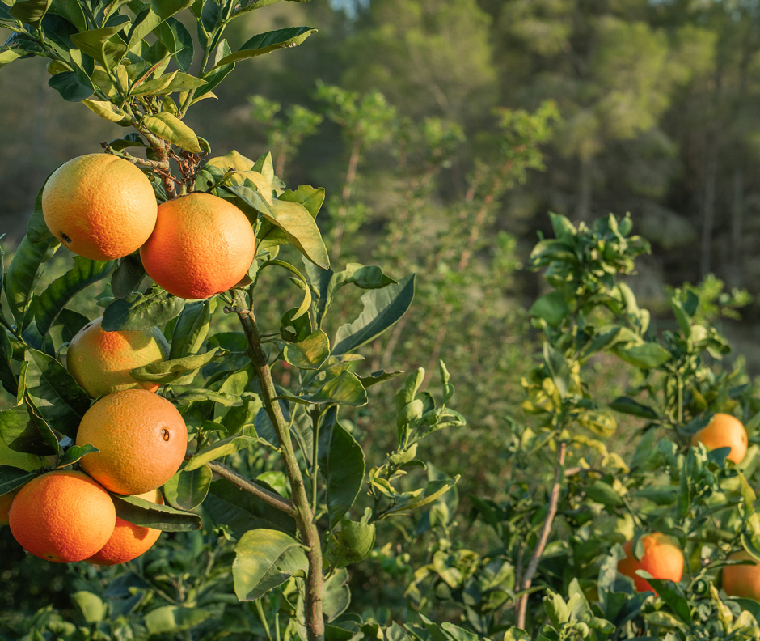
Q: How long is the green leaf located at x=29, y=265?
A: 110 mm.
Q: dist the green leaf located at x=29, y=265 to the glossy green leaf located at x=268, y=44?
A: 244 mm.
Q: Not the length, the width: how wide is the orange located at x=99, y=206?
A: 77 mm.
